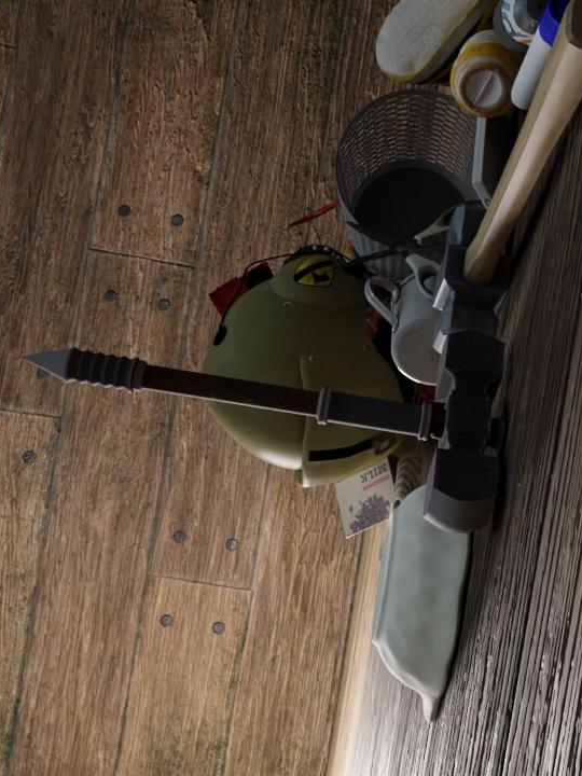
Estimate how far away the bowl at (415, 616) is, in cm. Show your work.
Endpoints: (421, 485), (432, 719)
Actual size ≈ 19.3 cm
Size in the image = √((432 - 421)² + (719 - 485)²) = 234 px
Focal length ≈ 990 px
Distance = focal length × actual size / size in the image = 990 × 19.3 / 234 = 81.7 cm
